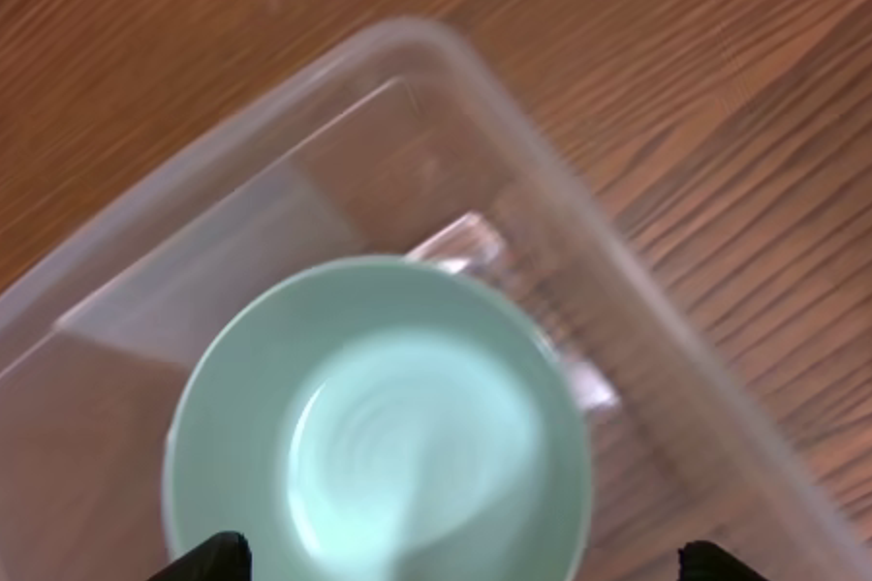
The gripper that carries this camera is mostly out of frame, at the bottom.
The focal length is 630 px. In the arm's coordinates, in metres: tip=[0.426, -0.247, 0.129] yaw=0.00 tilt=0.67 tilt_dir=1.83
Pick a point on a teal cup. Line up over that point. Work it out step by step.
Teal cup: at (378, 444)
Spot straight below the gripper: (531, 511)
Gap right in the picture: about -0.052 m
Gap up in the picture: about 0.021 m
Picture right, in the arm's axes = (cos(yaw), sin(yaw)) = (cos(0.00), sin(0.00)) = (1.000, 0.000)
Picture up, in the arm's axes = (-sin(yaw), cos(yaw)) = (0.000, 1.000)
Move = gap right * picture right + gap up * picture up = -0.052 * (1.000, 0.000) + 0.021 * (0.000, 1.000) = (-0.052, 0.021) m
New position = tip + move = (0.426, -0.247) + (-0.052, 0.021) = (0.374, -0.226) m
Length of the move = sqrt((-0.052)^2 + 0.021^2) = 0.056 m
Already lined up (within 0.02 m)? 0.056 >= 0.02, so no
